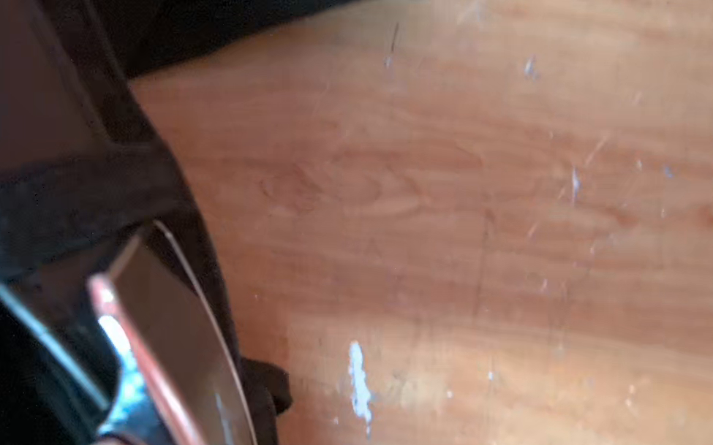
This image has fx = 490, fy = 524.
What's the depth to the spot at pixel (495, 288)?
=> Roughly 20.0 centimeters.
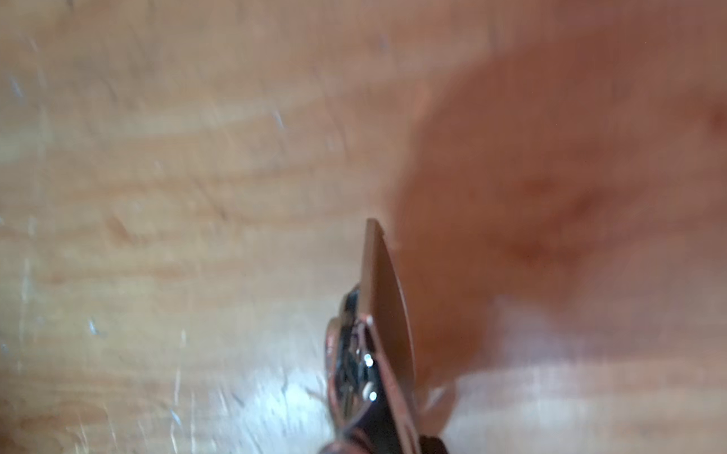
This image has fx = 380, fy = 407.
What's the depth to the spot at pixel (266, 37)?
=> Roughly 9.9 centimeters.
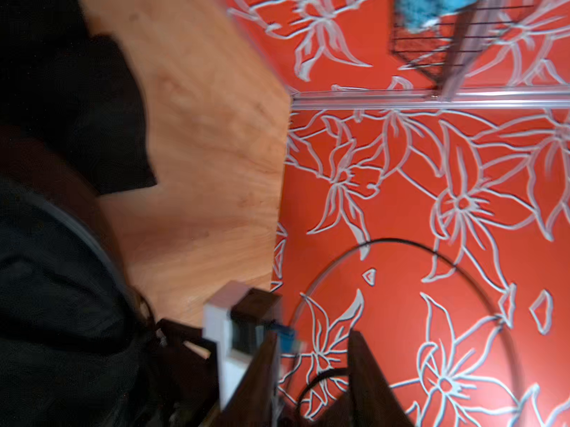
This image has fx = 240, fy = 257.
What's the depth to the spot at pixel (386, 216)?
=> Roughly 61.8 centimeters.
